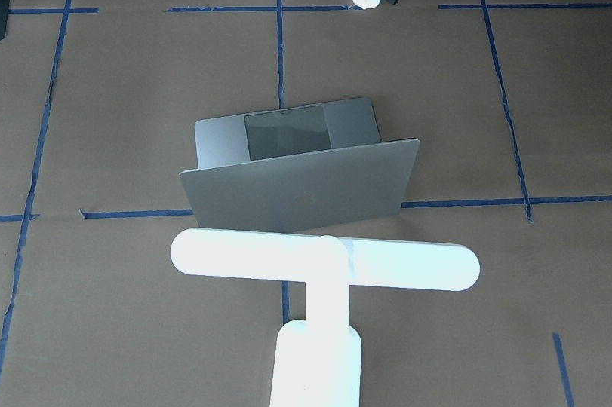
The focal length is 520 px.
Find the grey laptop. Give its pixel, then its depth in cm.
(317, 166), 66.5 cm
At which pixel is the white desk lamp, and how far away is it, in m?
(317, 362), 0.422 m
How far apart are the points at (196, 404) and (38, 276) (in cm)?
30.4
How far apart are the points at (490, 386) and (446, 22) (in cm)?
64.0
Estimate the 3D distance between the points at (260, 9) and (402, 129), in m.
0.359
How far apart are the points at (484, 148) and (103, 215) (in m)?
0.636
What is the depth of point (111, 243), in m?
0.807
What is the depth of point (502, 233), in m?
0.837
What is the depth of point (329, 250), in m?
0.457
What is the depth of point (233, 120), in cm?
88.9
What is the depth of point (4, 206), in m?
0.816
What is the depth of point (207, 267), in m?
0.461
